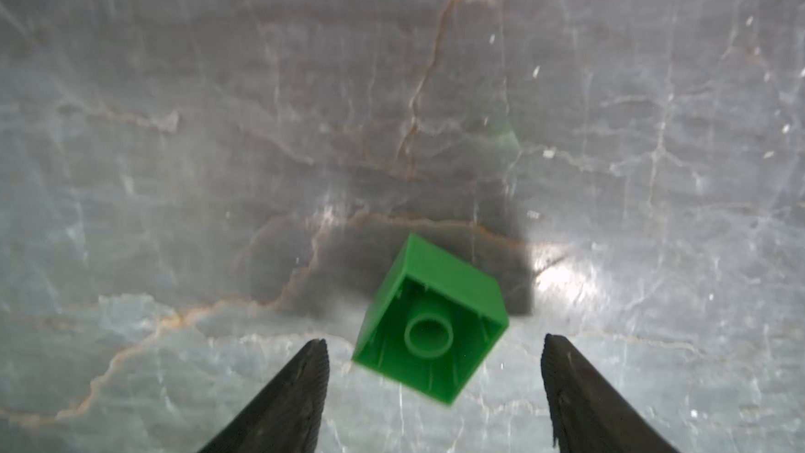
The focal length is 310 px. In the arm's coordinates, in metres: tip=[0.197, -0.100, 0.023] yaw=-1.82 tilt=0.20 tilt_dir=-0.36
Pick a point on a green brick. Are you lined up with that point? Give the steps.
Green brick: at (430, 319)
Spot straight below the gripper: (435, 359)
Offset right in the picture: about -0.002 m
Offset up in the picture: about 0.015 m
Picture right, in the arm's axes = (cos(yaw), sin(yaw)) = (cos(-1.82), sin(-1.82)) = (-0.247, -0.969)
Picture up, in the arm's axes = (-sin(yaw), cos(yaw)) = (0.969, -0.247)
Move = offset right * picture right + offset up * picture up = -0.002 * (-0.247, -0.969) + 0.015 * (0.969, -0.247) = (0.015, -0.002) m
Target = tip + move = (0.197, -0.100) + (0.015, -0.002) = (0.212, -0.102) m
Distance to move = sqrt(0.015^2 + (-0.002)^2) = 0.015 m
Lined up (within 0.02 m)? 0.015 < 0.02, so yes
